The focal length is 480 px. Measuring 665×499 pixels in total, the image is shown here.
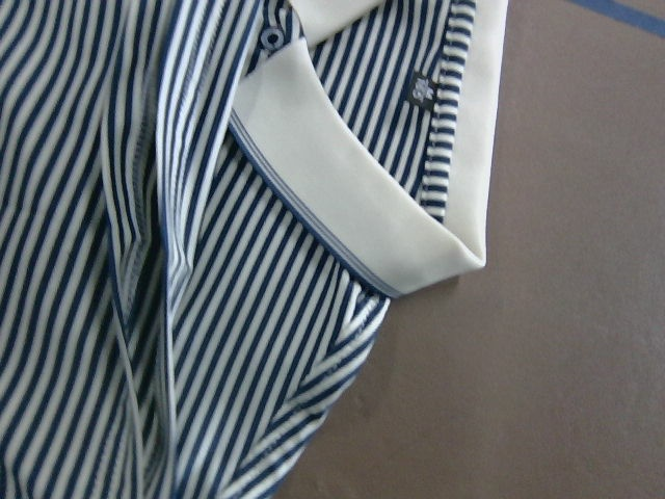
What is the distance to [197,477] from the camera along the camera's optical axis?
0.181m

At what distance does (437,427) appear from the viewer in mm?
201

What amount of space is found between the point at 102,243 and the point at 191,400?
0.229 ft

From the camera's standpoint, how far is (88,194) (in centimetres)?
18.9

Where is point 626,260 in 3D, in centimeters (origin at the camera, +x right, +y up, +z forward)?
(13.6, -0.6, 22.4)

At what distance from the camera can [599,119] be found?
23.4cm

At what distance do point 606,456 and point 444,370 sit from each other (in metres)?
0.080

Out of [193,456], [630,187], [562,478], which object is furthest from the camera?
[630,187]

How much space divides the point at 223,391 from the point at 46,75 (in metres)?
0.148

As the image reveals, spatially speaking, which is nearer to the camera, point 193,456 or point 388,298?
point 193,456

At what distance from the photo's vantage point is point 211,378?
0.187 meters

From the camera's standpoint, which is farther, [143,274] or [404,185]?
[404,185]

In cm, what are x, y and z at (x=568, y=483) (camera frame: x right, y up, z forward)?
(10.0, -10.0, 20.3)

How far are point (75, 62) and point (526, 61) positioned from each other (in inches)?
8.07

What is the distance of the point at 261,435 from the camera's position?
0.623 feet

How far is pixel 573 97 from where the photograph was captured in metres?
0.234

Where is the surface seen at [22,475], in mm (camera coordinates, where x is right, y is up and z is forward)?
(-111, -81, 171)

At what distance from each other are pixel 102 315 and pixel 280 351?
0.069 m

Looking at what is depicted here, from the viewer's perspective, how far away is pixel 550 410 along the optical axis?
0.208 meters

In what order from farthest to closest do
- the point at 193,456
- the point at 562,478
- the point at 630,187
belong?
the point at 630,187 > the point at 562,478 > the point at 193,456

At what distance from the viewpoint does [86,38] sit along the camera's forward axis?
0.200 m

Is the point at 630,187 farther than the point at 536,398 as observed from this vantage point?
Yes

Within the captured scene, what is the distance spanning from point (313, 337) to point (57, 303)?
0.098 m
